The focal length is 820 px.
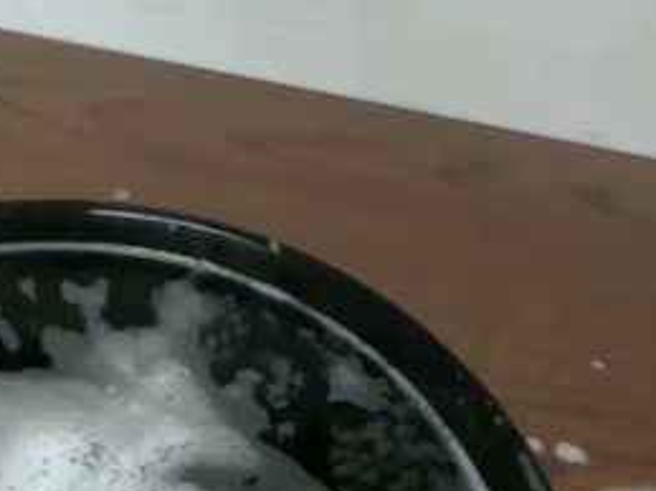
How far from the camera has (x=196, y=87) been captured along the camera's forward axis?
591 mm

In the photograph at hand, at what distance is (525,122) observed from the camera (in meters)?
0.622

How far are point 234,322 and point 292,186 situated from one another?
16.7 centimetres

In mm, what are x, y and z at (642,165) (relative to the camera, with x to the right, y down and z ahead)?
(222, -58, 603)

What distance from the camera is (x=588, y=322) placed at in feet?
1.422

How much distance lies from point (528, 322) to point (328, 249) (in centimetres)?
10.9

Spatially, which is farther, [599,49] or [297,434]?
[599,49]

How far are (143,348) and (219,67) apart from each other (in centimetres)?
33.4

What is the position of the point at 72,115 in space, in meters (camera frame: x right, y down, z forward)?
(-0.169, -0.086, 0.527)

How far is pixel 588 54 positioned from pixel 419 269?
0.807 feet

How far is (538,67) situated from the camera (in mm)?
597

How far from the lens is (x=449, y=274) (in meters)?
0.447

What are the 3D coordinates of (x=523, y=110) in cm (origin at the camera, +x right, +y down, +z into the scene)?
(14.3, -10.1, 61.8)

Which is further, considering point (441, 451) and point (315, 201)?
point (315, 201)

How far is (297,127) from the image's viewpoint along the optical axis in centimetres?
56.3

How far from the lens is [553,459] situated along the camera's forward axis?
1.142ft

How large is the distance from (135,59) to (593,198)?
34.7 cm

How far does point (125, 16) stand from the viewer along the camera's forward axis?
604 mm

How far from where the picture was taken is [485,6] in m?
0.577

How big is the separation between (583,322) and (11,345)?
278 millimetres

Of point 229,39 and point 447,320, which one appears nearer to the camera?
point 447,320
